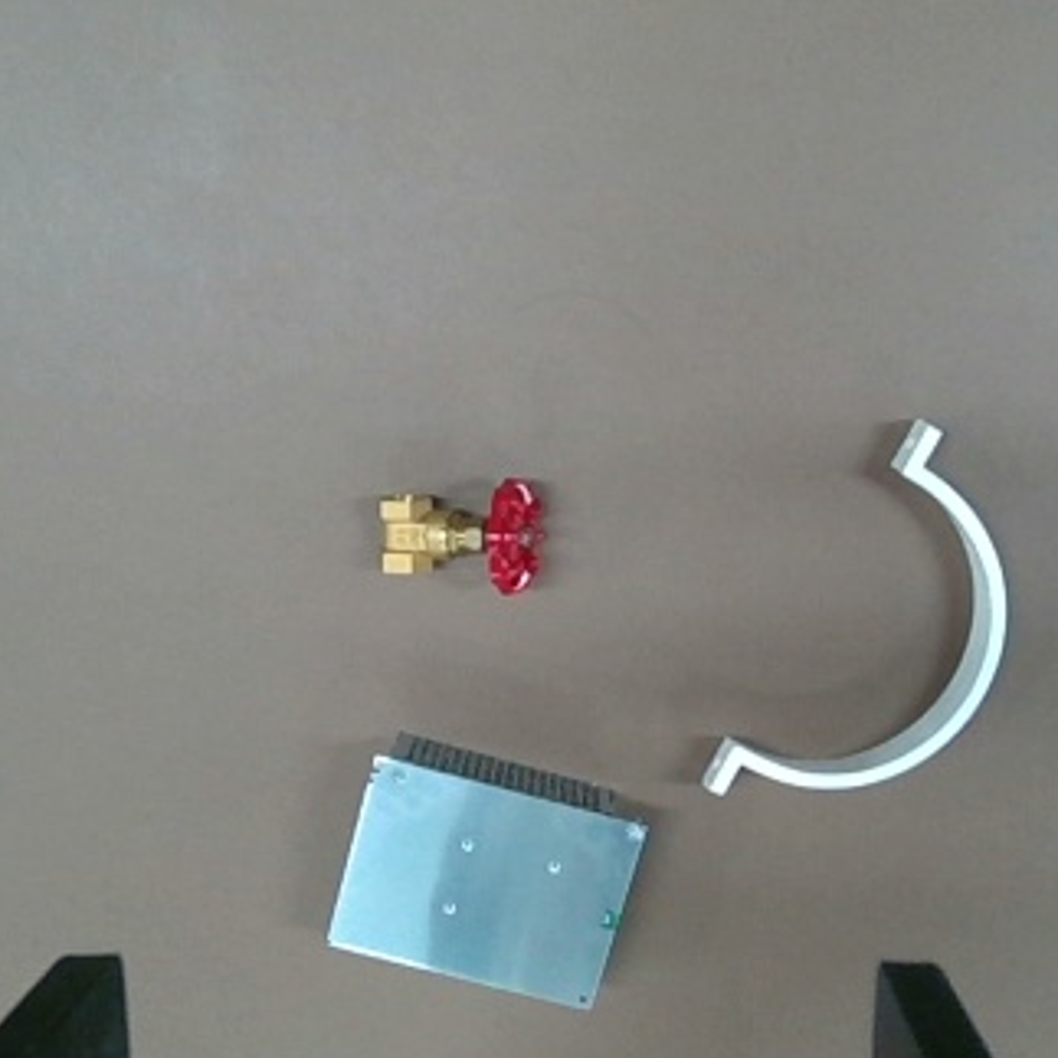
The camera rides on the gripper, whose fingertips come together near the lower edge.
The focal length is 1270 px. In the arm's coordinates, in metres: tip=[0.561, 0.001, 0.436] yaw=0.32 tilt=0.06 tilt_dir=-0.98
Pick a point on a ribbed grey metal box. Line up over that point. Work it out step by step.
Ribbed grey metal box: pixel (492, 866)
Going straight down, the gripper lands at: (545, 550)
Error right in the picture ≈ -0.027 m
Error up in the picture ≈ -0.143 m
Picture right, in the arm's axes = (cos(yaw), sin(yaw)) = (cos(0.32), sin(0.32)) = (0.949, 0.315)
Picture up, in the arm's axes = (-sin(yaw), cos(yaw)) = (-0.315, 0.949)
Move = error right · picture right + error up · picture up = -0.027 · (0.949, 0.315) + (-0.143) · (-0.315, 0.949) = (0.019, -0.144) m
New position = tip + move = (0.561, 0.001) + (0.019, -0.144) = (0.580, -0.143) m
Distance to move = √(0.019² + (-0.144)²) = 0.145 m
Lined up already (within 0.02 m)? 0.145 ≥ 0.02, so no
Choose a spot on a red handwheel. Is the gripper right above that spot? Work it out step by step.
Red handwheel: pixel (515, 535)
Going straight down, the gripper lands at: (545, 550)
Error right in the picture ≈ -0.011 m
Error up in the picture ≈ 0.013 m
Picture right, in the arm's axes = (cos(yaw), sin(yaw)) = (cos(0.32), sin(0.32)) = (0.949, 0.315)
Picture up, in the arm's axes = (-sin(yaw), cos(yaw)) = (-0.315, 0.949)
Move = error right · picture right + error up · picture up = -0.011 · (0.949, 0.315) + 0.013 · (-0.315, 0.949) = (-0.015, 0.009) m
New position = tip + move = (0.561, 0.001) + (-0.015, 0.009) = (0.546, 0.010) m
Distance to move = √((-0.015)² + 0.009²) = 0.017 m
Lined up (within 0.02 m)? 0.017 < 0.02, so yes
